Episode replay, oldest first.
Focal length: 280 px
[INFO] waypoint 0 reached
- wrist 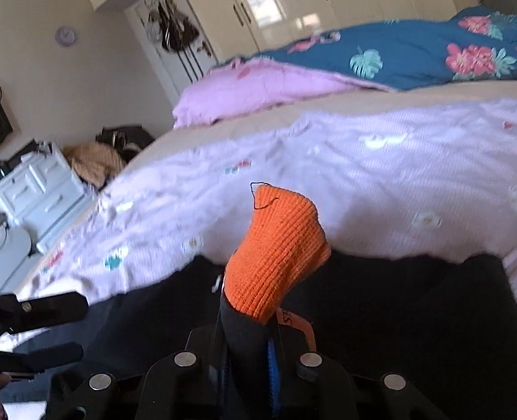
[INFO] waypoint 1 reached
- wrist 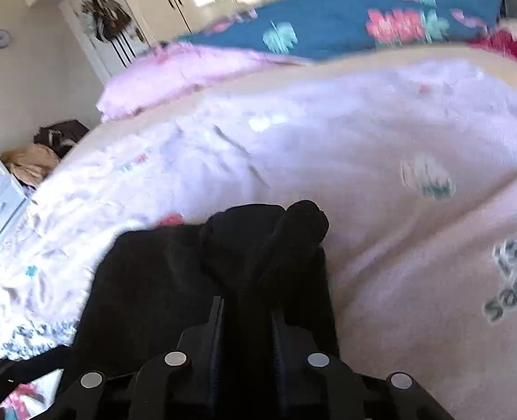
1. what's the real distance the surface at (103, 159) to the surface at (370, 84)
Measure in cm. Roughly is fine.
59 centimetres
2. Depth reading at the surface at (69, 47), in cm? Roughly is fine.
221 centimetres
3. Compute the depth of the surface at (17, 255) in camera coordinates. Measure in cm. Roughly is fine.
44 centimetres
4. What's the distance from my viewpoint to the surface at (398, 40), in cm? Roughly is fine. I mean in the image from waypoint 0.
68 centimetres
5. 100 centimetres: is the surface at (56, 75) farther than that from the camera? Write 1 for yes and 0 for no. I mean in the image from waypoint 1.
1
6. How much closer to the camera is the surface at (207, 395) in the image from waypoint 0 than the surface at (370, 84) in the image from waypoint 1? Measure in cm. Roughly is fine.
36 centimetres
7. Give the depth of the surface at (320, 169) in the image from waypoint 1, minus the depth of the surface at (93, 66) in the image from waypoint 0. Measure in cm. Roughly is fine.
-180 centimetres
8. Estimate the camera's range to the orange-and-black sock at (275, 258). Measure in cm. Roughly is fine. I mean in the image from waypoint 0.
9 centimetres
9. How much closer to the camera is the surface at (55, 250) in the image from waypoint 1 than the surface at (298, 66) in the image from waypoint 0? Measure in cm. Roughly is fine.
56 centimetres
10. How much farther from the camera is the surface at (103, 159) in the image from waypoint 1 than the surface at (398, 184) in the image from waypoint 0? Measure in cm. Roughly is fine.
25 centimetres
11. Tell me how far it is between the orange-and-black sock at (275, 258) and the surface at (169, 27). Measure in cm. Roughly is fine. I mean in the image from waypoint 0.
335 centimetres
